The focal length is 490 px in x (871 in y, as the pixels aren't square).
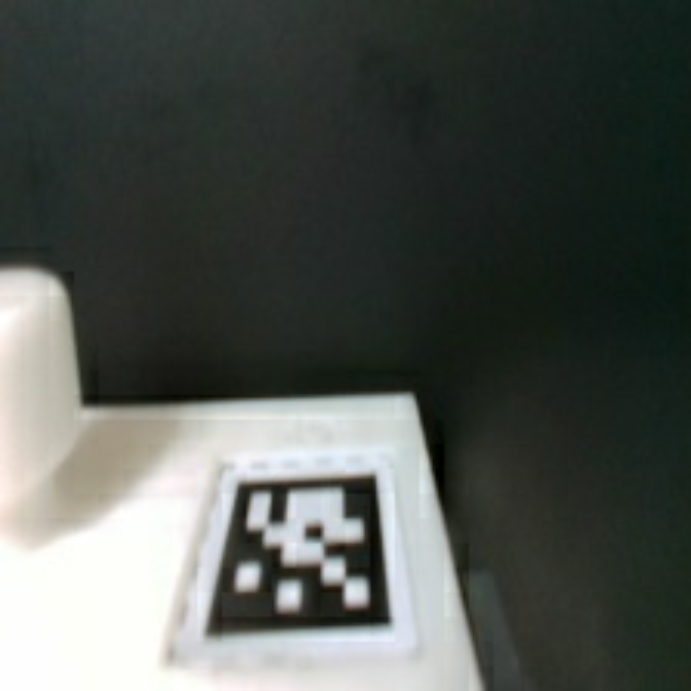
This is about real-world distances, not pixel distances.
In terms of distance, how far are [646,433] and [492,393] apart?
0.030 meters

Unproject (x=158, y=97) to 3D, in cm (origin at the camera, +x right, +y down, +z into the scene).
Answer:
(-3.4, -2.4, 8.6)

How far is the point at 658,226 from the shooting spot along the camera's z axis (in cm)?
8.7

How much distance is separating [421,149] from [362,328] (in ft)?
0.070

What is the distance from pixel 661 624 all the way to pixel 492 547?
3.7 cm

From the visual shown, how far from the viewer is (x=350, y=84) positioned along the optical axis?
0.085m

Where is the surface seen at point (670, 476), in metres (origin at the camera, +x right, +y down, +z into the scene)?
(0.063, 0.015, 0.096)

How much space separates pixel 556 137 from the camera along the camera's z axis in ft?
0.280

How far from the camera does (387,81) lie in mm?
84

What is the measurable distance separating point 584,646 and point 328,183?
0.248 ft

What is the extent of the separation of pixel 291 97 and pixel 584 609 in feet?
0.269

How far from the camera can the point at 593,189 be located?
87 mm

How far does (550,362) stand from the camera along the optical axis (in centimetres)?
9.2

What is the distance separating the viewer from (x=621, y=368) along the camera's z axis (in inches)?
3.63

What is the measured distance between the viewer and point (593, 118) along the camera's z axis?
8.5cm

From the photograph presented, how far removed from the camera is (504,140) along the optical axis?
85 mm

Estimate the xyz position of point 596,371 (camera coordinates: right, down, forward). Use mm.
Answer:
(47, 3, 92)
